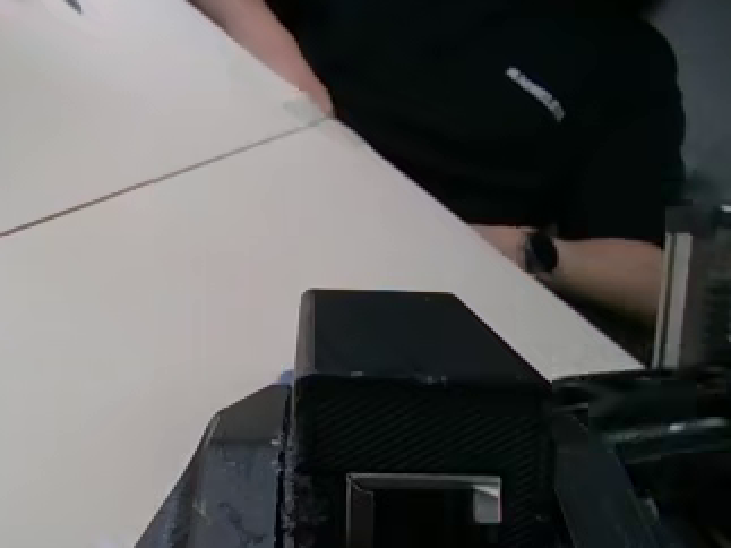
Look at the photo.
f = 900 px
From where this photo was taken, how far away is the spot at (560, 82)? 945 millimeters
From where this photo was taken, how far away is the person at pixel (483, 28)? 949 millimeters
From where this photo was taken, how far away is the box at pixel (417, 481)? 72 millimeters
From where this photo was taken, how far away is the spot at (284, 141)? 598 millimeters
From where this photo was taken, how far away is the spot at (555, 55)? 949 millimeters
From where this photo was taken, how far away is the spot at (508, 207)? 946 millimeters
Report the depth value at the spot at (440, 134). 931 millimeters
